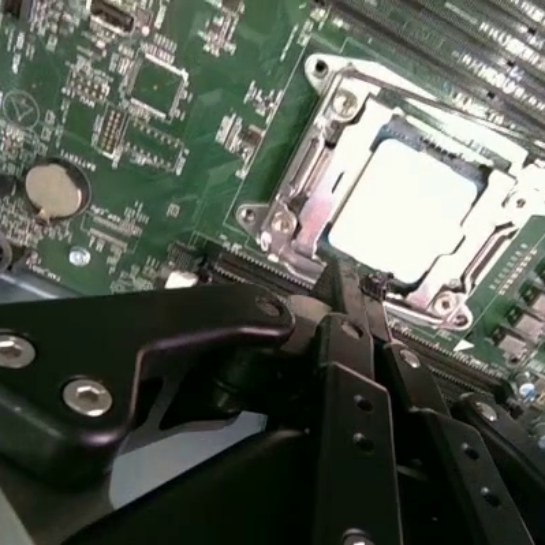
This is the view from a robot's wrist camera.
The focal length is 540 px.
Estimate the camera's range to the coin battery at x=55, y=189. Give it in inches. 8
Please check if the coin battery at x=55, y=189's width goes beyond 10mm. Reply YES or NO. YES
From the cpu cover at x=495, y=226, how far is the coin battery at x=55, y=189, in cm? 16
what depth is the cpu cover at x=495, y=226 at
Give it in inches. 8
